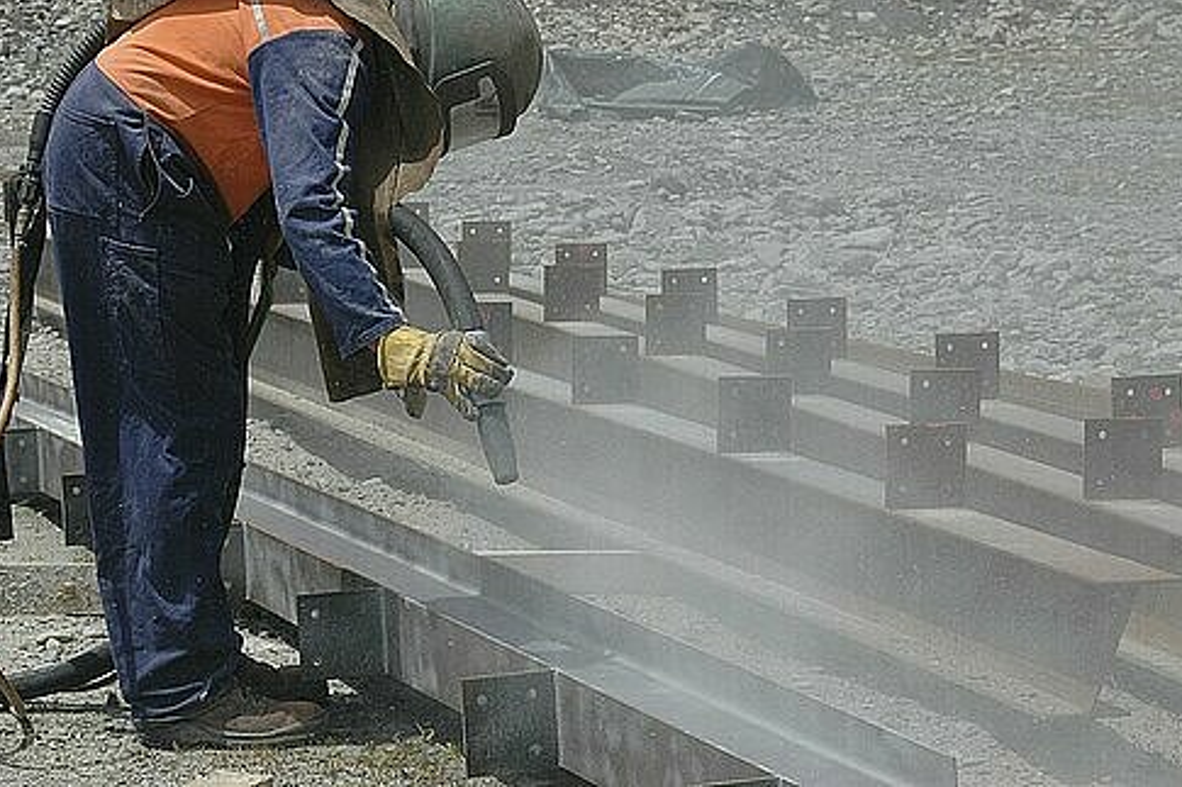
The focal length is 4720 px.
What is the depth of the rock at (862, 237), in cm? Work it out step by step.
Endpoints: (838, 241), (894, 237)
True size: about 24.4 cm
Apparent size = sqrt((894 - 838)^2 + (241 - 237)^2) = 56 px
Depth = focal length * true size / apparent size = 4720 * 24.4 / 56 = 2056.6 cm
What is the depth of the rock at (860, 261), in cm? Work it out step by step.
Endpoints: (839, 261), (878, 261)
True size: about 16.6 cm
Apparent size = 878 - 839 = 39 px
Depth = focal length * true size / apparent size = 4720 * 16.6 / 39 = 2009.0 cm
